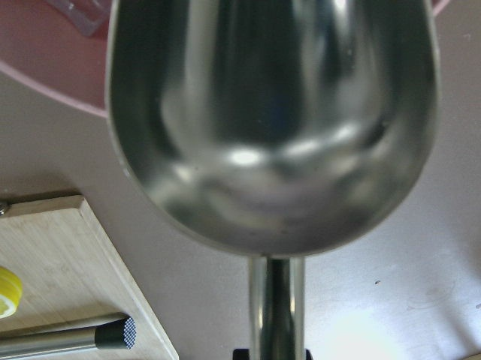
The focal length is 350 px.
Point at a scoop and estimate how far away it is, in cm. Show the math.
Position in the image: (273, 120)
Edge pixels: (113, 132), (433, 132)
Span in pixels = 433 − 113 = 320 px
Physical span ≈ 12.8 cm
Distance from the camera = focal length × physical span ÷ span in pixels = 350 × 12.8 ÷ 320 = 14.0 cm
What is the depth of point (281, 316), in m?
0.109
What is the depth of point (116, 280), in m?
0.340
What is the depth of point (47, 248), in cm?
29.9
